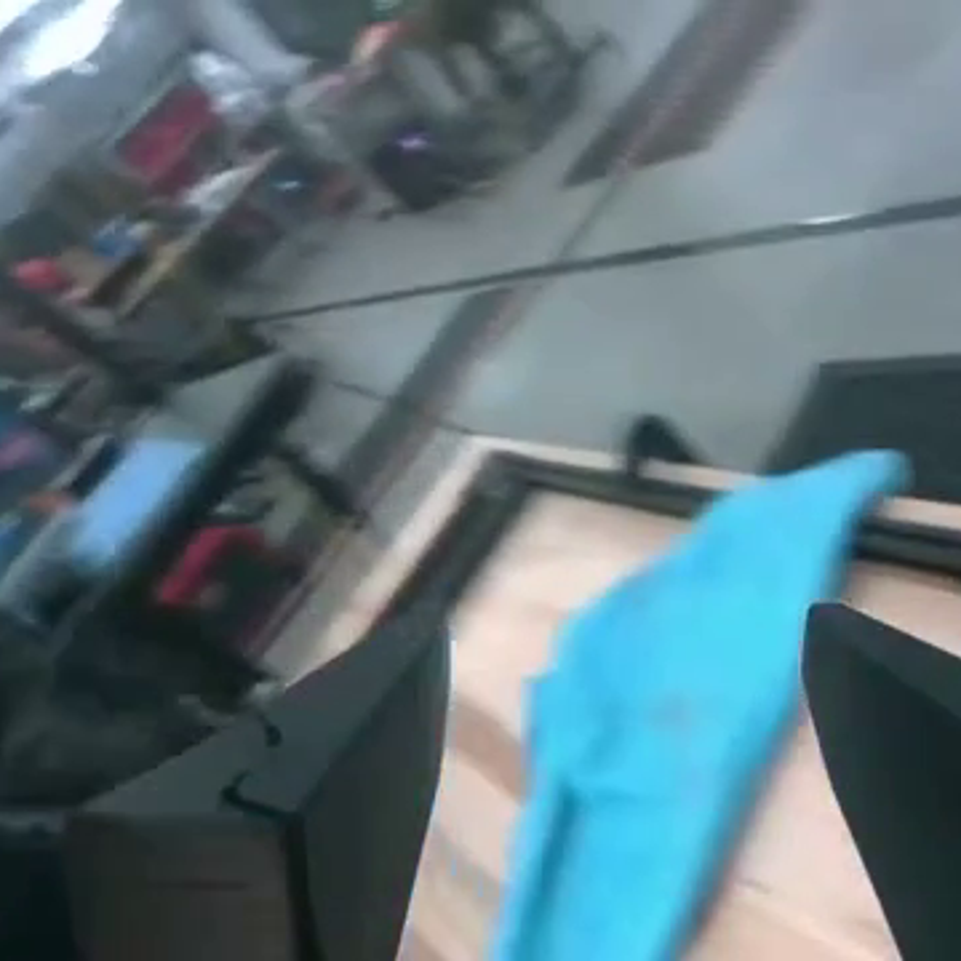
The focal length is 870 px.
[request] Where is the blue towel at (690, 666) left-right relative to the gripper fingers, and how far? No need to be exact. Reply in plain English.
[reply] Approximately 8 centimetres right.
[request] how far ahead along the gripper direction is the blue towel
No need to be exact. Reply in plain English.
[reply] 36 centimetres.
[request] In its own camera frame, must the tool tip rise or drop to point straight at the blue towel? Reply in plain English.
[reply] Needs to go down.
